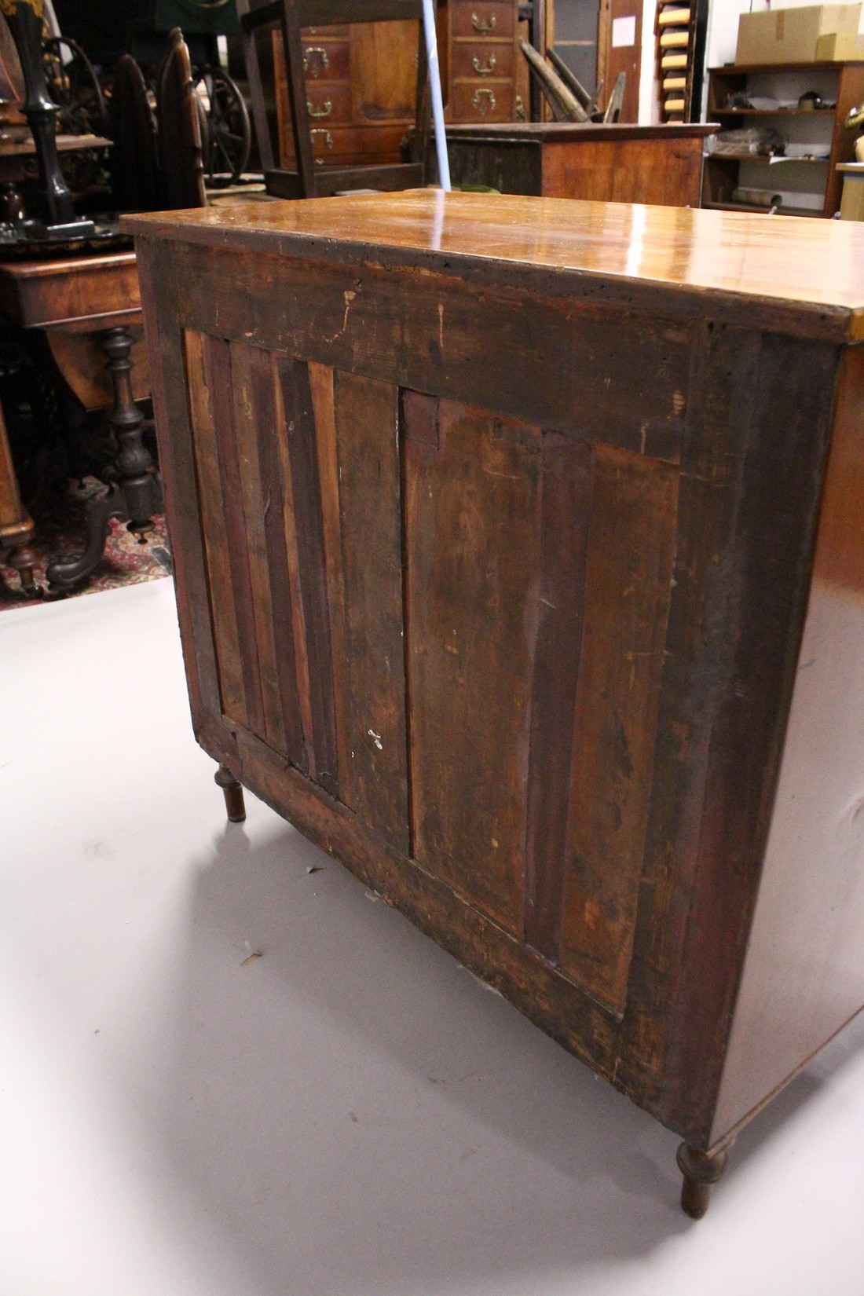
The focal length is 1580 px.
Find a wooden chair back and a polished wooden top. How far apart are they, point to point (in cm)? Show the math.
Wooden chair back: pixel (179, 129), depth ≈ 396.6 cm
Polished wooden top: pixel (580, 129), depth ≈ 461.9 cm
Gap across the image ≈ 108.9 cm
Depth gap = 461.9 - 396.6 = 65.3 cm
Straight-line distance = √(gap across the image² + depth gap²) = √(108.9² + 65.3²) = 127.0 cm
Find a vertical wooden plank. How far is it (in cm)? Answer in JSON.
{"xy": [616, 714], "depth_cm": 213.6}
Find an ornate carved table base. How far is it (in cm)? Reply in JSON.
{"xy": [129, 470], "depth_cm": 379.3}
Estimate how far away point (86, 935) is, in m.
2.675
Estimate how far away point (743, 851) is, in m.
2.065
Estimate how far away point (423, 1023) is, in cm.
251.9
